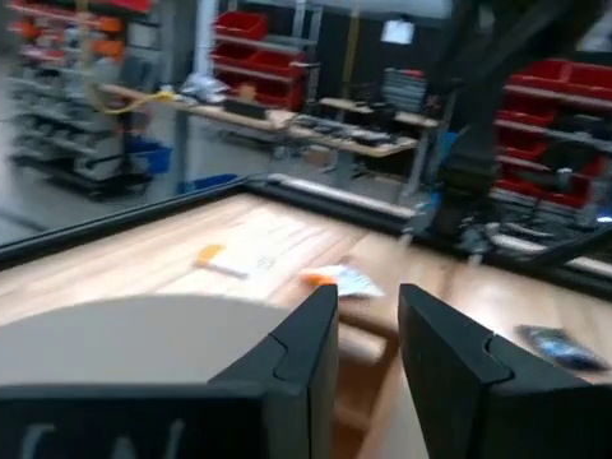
The spot at 60,110 appears at a camera distance of 2.77 meters.
When the spot at 286,255 and the spot at 119,188 are compared by distance to the camera, the closer is the spot at 286,255.
Depth comparison of the spot at 36,288 and the spot at 256,140: the farther is the spot at 256,140.
Looking at the spot at 116,171 and the spot at 268,52, the one further back is the spot at 268,52.
Taking depth into account, the spot at 286,255 and the spot at 116,171 are 2.78 meters apart.
The spot at 119,188 and the spot at 256,140 are 2.07 meters apart.
The segment joining the spot at 60,110 and the spot at 36,288 has a length of 2.85 meters.
